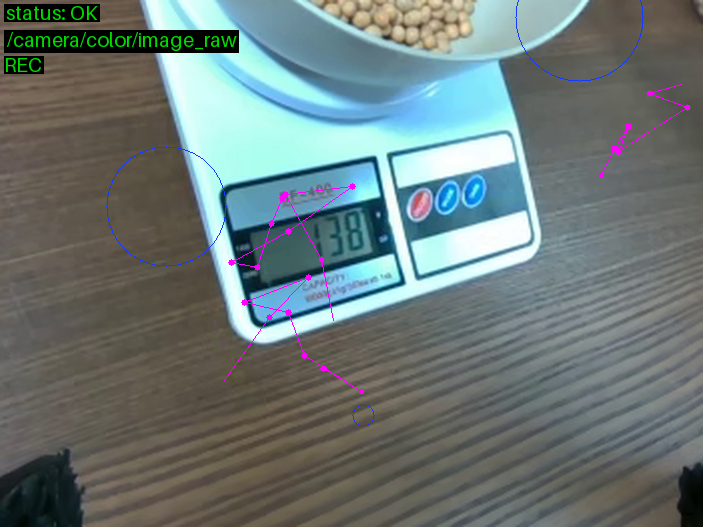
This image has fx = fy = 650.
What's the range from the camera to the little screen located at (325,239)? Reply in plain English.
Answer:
Roughly 264mm.
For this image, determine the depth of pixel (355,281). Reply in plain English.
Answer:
Estimated at 268mm.
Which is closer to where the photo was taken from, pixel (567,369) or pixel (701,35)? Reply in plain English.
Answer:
Pixel (567,369) is closer.
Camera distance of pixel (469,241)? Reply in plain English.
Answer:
Close to 290mm.
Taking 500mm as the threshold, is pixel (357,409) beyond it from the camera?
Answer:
No
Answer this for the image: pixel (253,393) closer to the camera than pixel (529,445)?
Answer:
Yes
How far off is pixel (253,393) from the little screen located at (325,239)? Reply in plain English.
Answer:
Just about 68mm.
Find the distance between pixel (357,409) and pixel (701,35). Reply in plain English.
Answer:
My estimate is 324mm.
